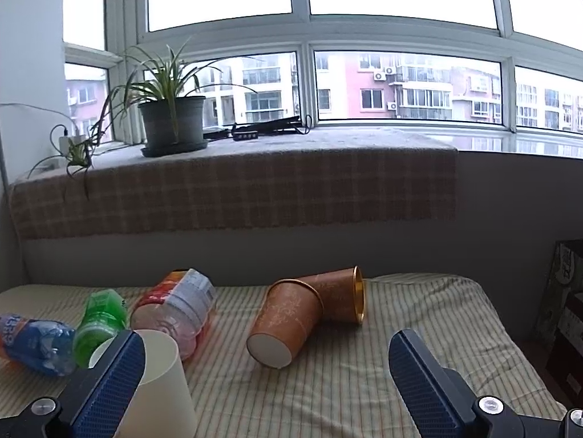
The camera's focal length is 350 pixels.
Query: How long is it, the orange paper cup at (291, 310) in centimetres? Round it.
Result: 10 centimeters
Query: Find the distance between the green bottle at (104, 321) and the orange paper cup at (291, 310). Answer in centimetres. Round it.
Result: 21 centimeters
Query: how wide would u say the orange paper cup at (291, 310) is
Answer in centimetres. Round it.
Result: 6 centimeters
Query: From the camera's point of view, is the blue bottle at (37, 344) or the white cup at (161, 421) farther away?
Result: the blue bottle
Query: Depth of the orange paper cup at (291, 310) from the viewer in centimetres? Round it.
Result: 36 centimeters
